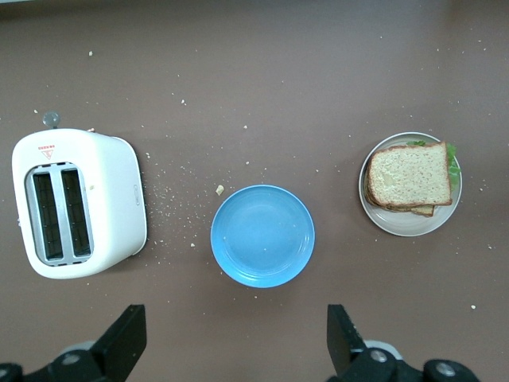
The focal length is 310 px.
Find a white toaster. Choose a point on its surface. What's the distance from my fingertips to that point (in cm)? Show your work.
Where the fingertips would meet: at (237, 311), depth ≈ 16.4 cm
White toaster: at (78, 190), depth ≈ 46.8 cm
Forward = object depth - fingertip depth = 46.8 - 16.4 = 30.4 cm
Right of the fingertips ≈ -26.3 cm
Down from the fingertips ≈ -6.8 cm
Total distance = √(forward² + right² + down²) = √(30.4² + (-26.3)² + (-6.8)²) = 40.8 cm
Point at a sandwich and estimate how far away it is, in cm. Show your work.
Position in the image: (410, 178)
Edges: (365, 176), (458, 180)
Size in the image = √((458 - 365)² + (180 - 176)²) = 93 px
True size ≈ 17.7 cm
Depth = focal length · true size / size in the image = 310 · 17.7 / 93 = 59.0 cm
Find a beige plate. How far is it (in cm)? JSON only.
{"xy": [398, 223], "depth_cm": 59.8}
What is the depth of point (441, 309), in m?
0.615
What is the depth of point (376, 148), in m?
0.579
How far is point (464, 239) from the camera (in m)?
0.608
